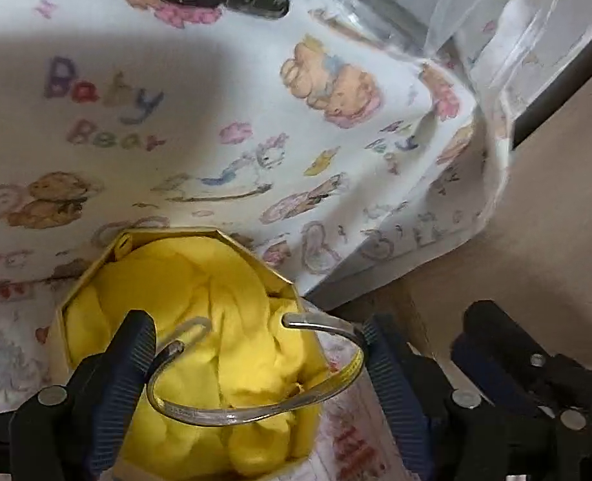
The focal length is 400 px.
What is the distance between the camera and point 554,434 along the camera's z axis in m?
0.066

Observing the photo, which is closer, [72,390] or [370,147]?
[72,390]

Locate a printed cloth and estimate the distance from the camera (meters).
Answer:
(0, 146), 0.080 meters

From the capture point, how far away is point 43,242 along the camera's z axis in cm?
13.5

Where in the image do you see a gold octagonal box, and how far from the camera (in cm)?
(193, 366), 15.9 cm

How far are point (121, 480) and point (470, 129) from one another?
244 millimetres

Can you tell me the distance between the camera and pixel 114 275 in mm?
150

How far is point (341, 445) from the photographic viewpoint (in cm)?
21.7

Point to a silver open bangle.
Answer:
(225, 416)

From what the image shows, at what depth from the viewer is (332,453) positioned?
0.210 meters

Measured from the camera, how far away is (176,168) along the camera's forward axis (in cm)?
11.8

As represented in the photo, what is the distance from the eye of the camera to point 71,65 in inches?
2.79

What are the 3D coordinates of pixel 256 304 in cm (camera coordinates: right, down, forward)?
(-1.8, 2.9, 18.1)

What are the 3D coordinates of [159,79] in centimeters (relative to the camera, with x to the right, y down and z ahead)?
(-3.3, -3.9, 8.7)

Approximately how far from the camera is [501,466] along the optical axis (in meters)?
0.058

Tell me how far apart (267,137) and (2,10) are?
0.087m

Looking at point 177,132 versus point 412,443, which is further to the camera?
point 177,132

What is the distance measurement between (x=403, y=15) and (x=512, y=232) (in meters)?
0.162

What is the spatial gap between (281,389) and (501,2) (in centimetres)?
21.5

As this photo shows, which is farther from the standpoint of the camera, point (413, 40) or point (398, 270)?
point (398, 270)
